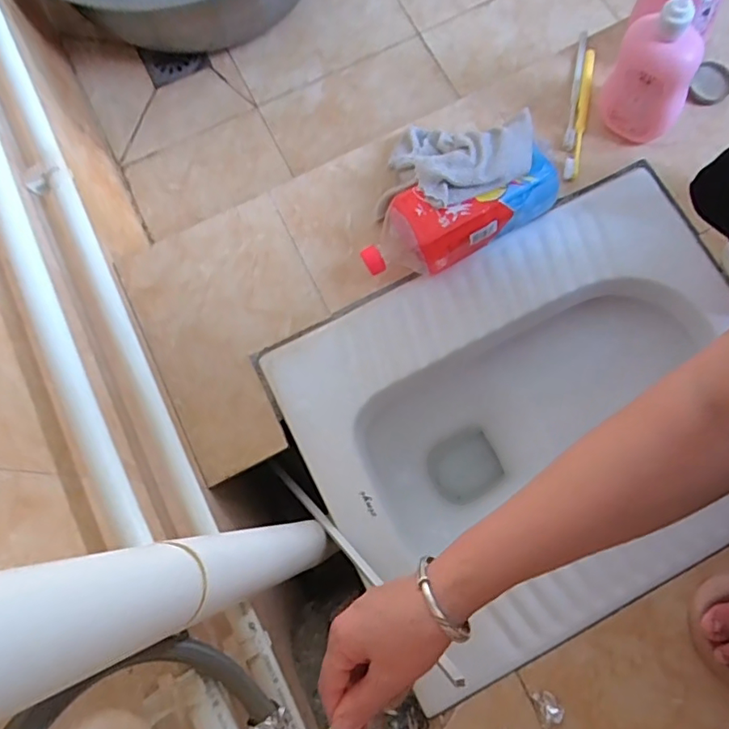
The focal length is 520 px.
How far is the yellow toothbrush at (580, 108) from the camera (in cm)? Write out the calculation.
Edges: (585, 38), (564, 181)
Physical size parallel to the image plane ≈ 17.2 cm
Apparent size = √((585 - 564)² + (181 - 38)²) = 145 px
Distance = focal length · physical size / apparent size = 520 · 17.2 / 145 = 61.7 cm
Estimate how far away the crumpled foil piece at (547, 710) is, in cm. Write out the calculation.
Edges: (540, 691), (557, 726)
Physical size parallel to the image plane ≈ 3.7 cm
Apparent size = √((557 - 540)² + (726 - 691)²) = 39 px
Distance = focal length · physical size / apparent size = 520 · 3.7 / 39 = 49.3 cm
